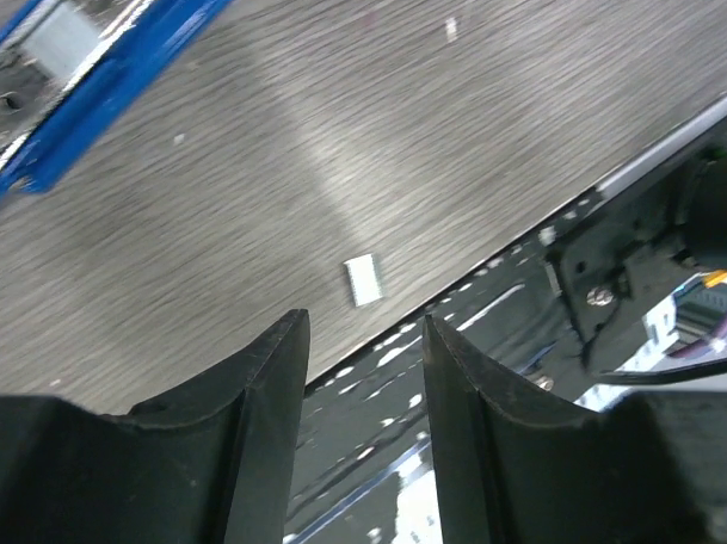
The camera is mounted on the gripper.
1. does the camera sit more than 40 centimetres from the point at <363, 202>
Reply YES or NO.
NO
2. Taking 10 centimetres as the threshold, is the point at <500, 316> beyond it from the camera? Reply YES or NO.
YES
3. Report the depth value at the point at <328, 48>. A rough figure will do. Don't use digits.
seventeen centimetres
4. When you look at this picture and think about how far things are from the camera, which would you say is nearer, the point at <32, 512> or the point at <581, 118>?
the point at <32, 512>
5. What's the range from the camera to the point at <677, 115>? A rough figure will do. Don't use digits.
twenty-four centimetres
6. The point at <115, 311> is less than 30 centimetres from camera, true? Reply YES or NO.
YES
